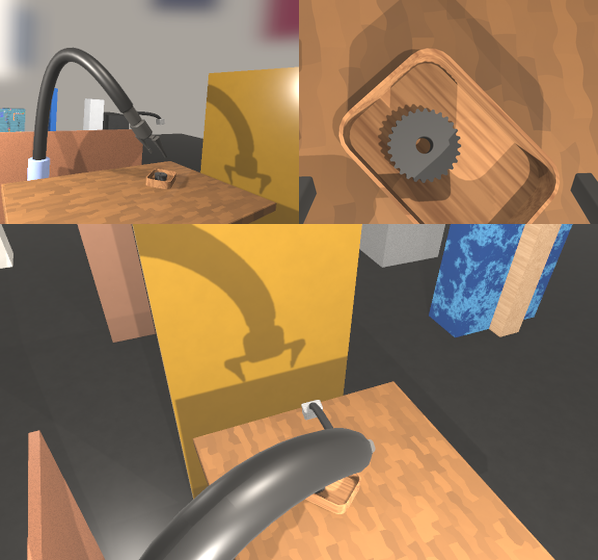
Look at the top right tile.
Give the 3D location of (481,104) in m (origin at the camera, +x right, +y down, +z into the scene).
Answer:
(0.025, -0.006, 0.221)

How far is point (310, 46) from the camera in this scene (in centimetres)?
21.9

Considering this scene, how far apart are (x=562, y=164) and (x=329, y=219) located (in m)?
0.184

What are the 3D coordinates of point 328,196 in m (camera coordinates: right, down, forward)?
(-0.087, 0.062, 0.204)

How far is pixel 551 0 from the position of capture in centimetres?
25.9

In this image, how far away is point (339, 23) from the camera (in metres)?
0.225

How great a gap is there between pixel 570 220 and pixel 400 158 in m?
0.142

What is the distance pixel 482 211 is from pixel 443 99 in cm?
9.0

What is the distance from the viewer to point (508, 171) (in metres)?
0.225

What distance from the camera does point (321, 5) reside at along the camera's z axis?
0.225 m

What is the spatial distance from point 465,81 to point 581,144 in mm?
112

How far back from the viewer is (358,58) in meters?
0.224

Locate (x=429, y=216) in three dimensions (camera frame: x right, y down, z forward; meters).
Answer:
(-0.014, 0.076, 0.211)

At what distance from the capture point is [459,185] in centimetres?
21.8

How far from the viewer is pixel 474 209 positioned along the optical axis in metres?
0.217

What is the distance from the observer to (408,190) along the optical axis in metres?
0.211
